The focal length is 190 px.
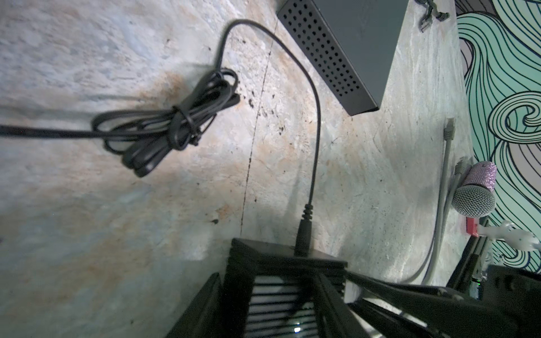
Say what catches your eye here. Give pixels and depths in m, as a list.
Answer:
- glittery microphone (475, 190): 0.307 m
- switch (281, 257): 0.086 m

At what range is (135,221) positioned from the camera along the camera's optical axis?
0.262 feet

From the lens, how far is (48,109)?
6.8 centimetres

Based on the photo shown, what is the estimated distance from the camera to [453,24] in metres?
0.43

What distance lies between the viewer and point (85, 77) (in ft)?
0.24

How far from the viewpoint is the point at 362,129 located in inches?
7.31

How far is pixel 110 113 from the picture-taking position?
3.01 inches

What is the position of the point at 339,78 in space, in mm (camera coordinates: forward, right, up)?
(148, 57, 70)

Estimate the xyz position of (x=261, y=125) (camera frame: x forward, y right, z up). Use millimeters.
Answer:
(118, -3, 28)

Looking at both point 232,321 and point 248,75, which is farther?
point 248,75

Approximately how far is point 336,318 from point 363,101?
146 millimetres

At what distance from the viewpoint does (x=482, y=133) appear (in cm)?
50.2

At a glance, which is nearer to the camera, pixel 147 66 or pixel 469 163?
pixel 147 66

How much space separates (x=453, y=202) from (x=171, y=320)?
0.44 m

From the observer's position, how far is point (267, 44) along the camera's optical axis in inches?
4.90

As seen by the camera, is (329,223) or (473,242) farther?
(473,242)

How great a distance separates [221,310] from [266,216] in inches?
1.97

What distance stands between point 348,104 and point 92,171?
174 millimetres
